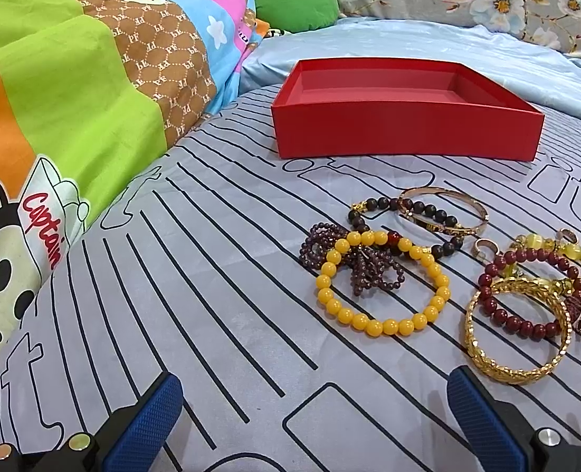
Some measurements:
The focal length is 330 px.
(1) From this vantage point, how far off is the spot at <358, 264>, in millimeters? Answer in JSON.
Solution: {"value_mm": 159}
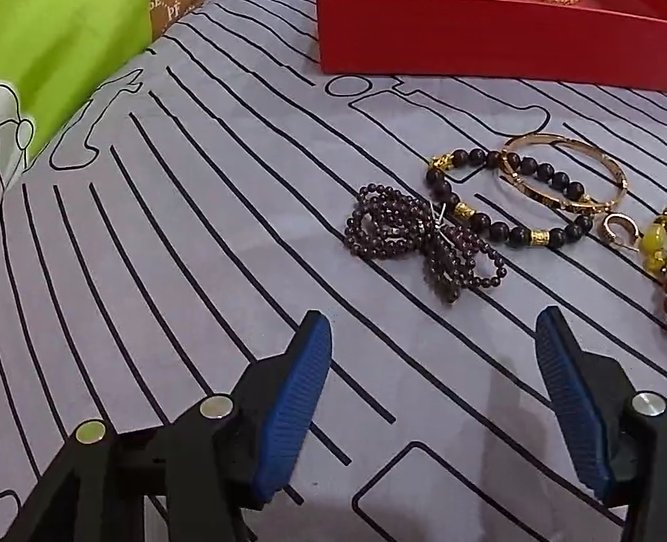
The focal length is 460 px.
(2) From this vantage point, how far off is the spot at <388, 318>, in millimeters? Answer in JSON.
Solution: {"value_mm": 151}
